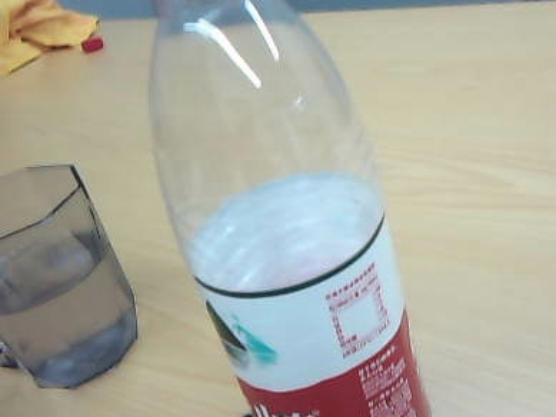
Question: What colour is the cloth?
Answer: Yellow

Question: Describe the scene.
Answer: A clear bottle with a red and white label stands on a light wood-look surface, partly filled with clear liquid. To its left is a faceted glass that also holds some liquid. Some yellow fabric and a small red object lie near the top left corner.

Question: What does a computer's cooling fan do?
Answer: It moves air to carry heat away from the computer's parts.

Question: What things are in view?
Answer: A bottle, a glass, a yellow cloth and a small red object

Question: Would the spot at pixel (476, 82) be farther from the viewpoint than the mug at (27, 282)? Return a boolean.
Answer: True

